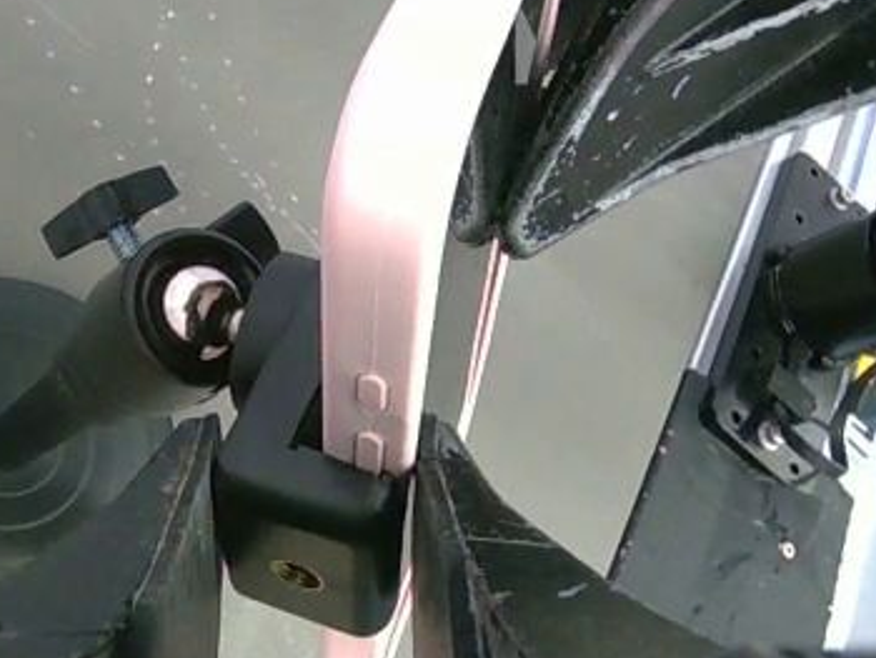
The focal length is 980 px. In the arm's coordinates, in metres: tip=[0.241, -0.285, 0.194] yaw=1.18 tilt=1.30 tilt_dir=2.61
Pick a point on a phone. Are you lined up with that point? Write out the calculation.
Phone: at (406, 293)
Spot straight below the gripper: (64, 588)
Offset right in the image ≈ -0.017 m, ignoring height (the point only appears right of the landing spot because of the viewpoint)
Offset up in the image ≈ -0.001 m
Image right, in the arm's axes = (cos(yaw), sin(yaw)) = (cos(1.18), sin(1.18)) = (0.381, 0.925)
Image up, in the arm's axes = (-sin(yaw), cos(yaw)) = (-0.925, 0.381)
Move = offset right × image right + offset up × image up = -0.017 × (0.381, 0.925) + (-0.001) × (-0.925, 0.381) = (-0.006, -0.016) m
New position = tip + move = (0.241, -0.285) + (-0.006, -0.016) = (0.235, -0.301) m
Distance to move = √((-0.006)² + (-0.016)²) = 0.017 m
Lined up (within 0.02 m)? 0.017 < 0.02, so yes
